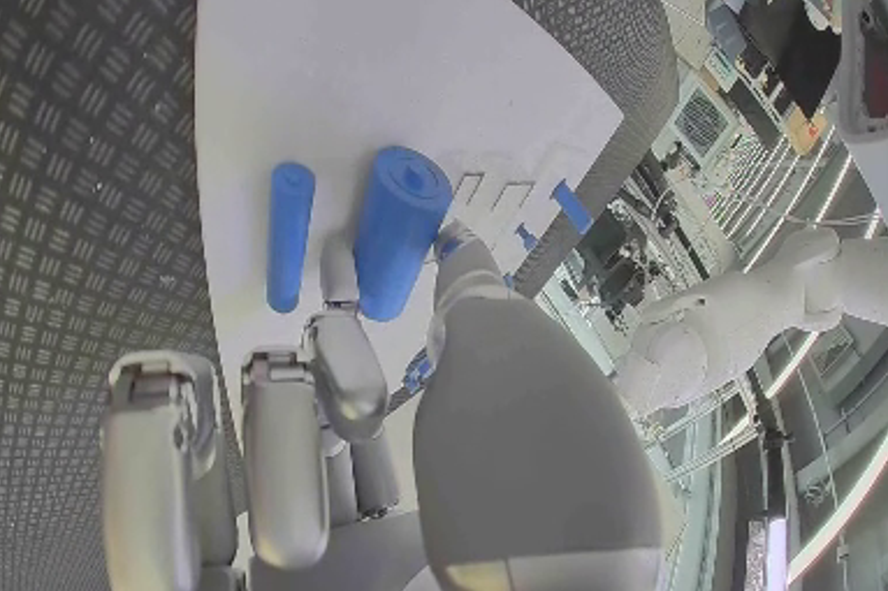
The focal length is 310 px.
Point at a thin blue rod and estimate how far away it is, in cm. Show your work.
Position in the image: (290, 230)
Edge pixels: (287, 312), (293, 163)
Apparent size = √((293 - 287)² + (312 - 163)²) = 149 px
True size ≈ 4.8 cm
Depth = focal length × true size / apparent size = 310 × 4.8 / 149 = 10.0 cm
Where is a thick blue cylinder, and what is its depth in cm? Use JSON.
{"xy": [399, 228], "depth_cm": 11.7}
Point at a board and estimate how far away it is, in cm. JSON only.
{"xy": [374, 33], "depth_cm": 8.0}
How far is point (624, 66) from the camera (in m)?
0.195
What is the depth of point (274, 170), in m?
0.089
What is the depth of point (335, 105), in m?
0.090
